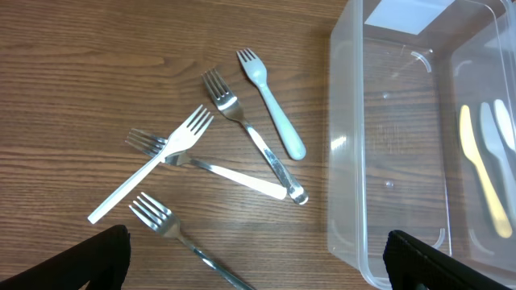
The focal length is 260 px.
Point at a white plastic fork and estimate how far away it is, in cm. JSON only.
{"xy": [253, 65], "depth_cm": 32.7}
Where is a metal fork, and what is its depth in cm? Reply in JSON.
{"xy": [224, 99], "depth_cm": 31.5}
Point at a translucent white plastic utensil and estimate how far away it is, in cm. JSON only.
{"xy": [488, 127], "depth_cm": 32.2}
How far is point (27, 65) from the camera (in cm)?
29.8
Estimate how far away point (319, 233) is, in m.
0.302
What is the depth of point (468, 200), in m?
0.340
